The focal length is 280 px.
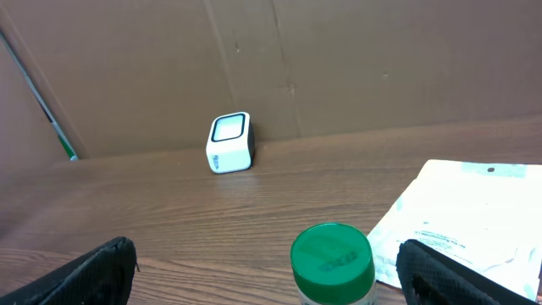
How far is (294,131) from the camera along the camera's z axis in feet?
2.18

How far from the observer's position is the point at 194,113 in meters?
0.73

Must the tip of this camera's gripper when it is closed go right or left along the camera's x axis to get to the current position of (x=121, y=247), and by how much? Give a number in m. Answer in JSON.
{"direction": "left", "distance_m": 0.047}

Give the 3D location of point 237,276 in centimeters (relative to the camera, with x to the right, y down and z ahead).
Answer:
(-3.7, 14.8, 32.4)

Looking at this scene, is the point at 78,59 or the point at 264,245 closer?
the point at 264,245

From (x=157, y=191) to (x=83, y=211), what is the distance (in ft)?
0.54

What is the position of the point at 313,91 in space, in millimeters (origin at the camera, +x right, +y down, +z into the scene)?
(99, -132, 603)

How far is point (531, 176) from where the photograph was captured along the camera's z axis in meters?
0.32

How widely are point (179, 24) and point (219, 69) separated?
0.437 feet

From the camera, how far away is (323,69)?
1.884 ft

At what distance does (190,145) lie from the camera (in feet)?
2.59

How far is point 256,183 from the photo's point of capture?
0.51 m

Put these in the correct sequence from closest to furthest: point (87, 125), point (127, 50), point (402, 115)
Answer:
point (402, 115) < point (127, 50) < point (87, 125)

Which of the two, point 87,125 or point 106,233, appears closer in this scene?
point 106,233

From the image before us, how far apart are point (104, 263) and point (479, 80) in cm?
62.9

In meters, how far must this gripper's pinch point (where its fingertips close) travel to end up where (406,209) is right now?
0.29

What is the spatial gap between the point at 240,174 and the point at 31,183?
71.4 centimetres

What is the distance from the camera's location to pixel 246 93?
655 millimetres

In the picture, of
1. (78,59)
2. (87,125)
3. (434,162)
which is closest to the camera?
(434,162)

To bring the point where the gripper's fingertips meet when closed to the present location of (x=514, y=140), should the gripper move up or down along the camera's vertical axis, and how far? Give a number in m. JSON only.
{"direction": "up", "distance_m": 0.053}

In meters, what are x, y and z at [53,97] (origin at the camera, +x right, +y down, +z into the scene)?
(-0.698, -0.176, 0.885)

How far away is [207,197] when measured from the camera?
19.83 inches

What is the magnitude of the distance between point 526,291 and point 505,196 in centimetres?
12.6

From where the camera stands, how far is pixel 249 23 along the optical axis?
57.4 centimetres

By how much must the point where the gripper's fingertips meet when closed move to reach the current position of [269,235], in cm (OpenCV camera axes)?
(0.2, 7.9, 28.0)

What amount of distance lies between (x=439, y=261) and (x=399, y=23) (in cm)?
53.2

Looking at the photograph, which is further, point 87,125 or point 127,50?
point 87,125
